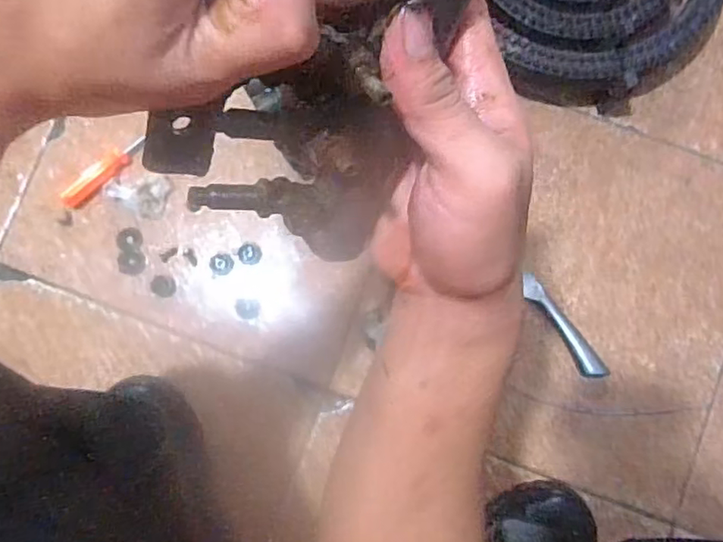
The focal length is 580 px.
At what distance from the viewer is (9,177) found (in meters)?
0.66

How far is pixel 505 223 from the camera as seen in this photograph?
0.19 m

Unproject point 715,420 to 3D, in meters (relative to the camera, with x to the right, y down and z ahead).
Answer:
(0.385, 0.163, 0.631)

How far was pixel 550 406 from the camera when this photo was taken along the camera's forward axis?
63.8 centimetres

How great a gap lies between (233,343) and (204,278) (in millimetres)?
81

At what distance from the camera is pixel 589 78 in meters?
0.60

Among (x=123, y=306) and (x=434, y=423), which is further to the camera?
(x=123, y=306)

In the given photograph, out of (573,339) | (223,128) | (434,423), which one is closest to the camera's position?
(223,128)

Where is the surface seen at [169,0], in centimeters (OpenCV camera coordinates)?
(-4.6, -6.5, 13.9)

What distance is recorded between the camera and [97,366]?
643mm

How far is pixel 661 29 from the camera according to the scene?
1.983ft

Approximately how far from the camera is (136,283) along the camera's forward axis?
2.141ft

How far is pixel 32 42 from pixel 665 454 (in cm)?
68.5

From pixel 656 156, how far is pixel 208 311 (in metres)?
0.54

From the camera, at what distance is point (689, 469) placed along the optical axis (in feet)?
2.06

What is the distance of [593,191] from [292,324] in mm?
375

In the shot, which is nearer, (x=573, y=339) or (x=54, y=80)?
(x=54, y=80)

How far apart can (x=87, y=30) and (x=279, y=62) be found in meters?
0.05

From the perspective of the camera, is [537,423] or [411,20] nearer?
[411,20]

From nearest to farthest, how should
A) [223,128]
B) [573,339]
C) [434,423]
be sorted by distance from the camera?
[223,128] → [434,423] → [573,339]

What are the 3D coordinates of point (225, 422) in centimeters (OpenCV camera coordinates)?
(-15.2, 16.9, 64.6)

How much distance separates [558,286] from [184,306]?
0.42 m

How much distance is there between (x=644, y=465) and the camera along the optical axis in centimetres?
62.8
